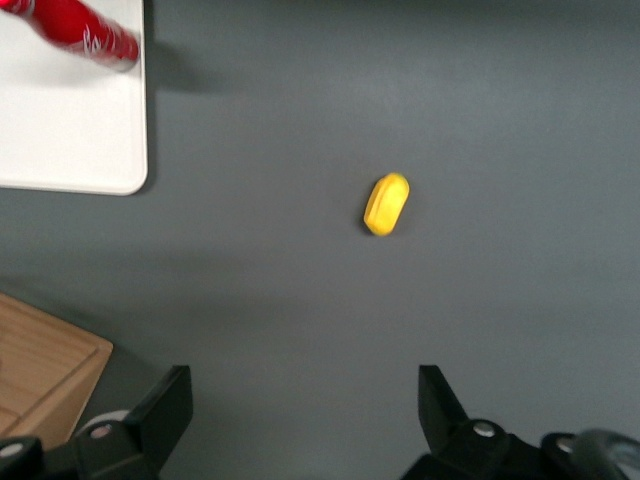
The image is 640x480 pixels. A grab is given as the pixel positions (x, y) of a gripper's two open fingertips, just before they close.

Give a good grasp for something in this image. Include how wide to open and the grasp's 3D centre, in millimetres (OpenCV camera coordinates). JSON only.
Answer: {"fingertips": [[367, 232], [400, 172]], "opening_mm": 90, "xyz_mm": [79, -51, 517]}

